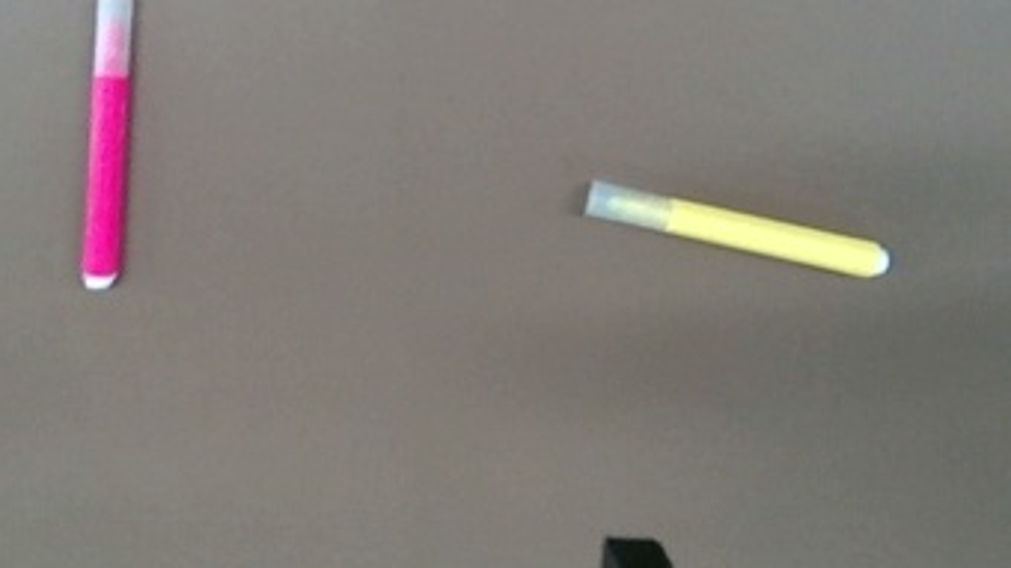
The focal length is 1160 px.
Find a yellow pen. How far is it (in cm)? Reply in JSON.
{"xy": [732, 233], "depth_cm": 50.4}
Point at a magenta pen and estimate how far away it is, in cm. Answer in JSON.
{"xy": [111, 138], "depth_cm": 51.5}
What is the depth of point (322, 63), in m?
0.51
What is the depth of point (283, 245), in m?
0.53
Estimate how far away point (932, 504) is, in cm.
52.2
